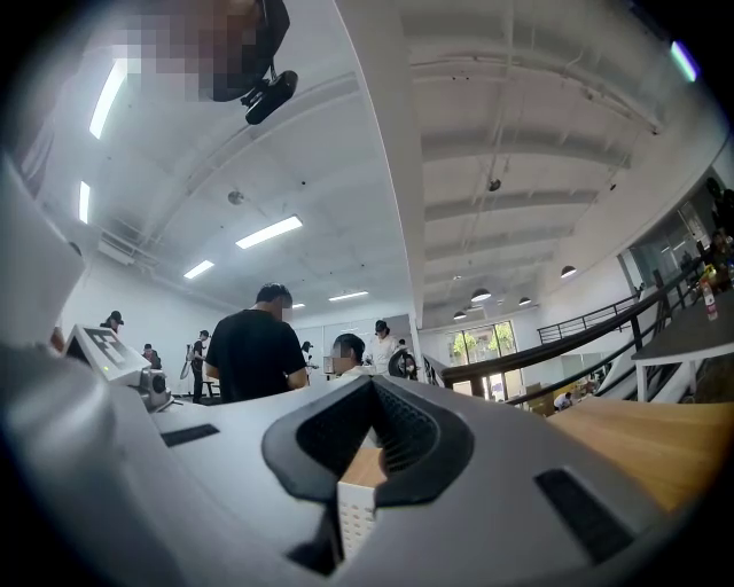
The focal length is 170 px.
(1) Which one is closer up, the spot at (351, 275) or the spot at (330, 243)? Answer in a sentence.
Solution: Of the spot at (351, 275) and the spot at (330, 243), nearest the camera position is the spot at (330, 243).
(2) How far does the spot at (508, 161) lie from the point of view of this shot, in meters? Answer in a sentence.
Solution: The spot at (508, 161) has a depth from the camera of 1.92m.
(3) Range to the spot at (312, 319), in meters? Answer in a sentence.
Solution: From the look of it, the spot at (312, 319) is 6.31m from the camera.
(4) Distance, the spot at (508, 161) to the spot at (391, 269), in meters? Answer in a sentence.
Solution: The distance from the spot at (508, 161) to the spot at (391, 269) is 4.09m.
(5) Could you tell me how far apart the spot at (312, 319) and the spot at (320, 274) really are, in meters? Answer in a sentence.
Solution: In the real scene, the spot at (312, 319) and the spot at (320, 274) are separated by 2.03m, point to point.
(6) Tell me the distance between the spot at (351, 275) and the spot at (499, 248). Use meters. Answer in a sentence.
Solution: The 3D distance between the spot at (351, 275) and the spot at (499, 248) comes to 4.70m.
(7) How much distance separates the camera from the spot at (391, 269), in meters? Answer in a sentence.
Solution: The spot at (391, 269) lies at roughly 5.44m from the camera.
(8) distance camera the spot at (499, 248)
Use meters. Answer in a sentence.
Solution: The camera depth at the spot at (499, 248) is 4.46m.
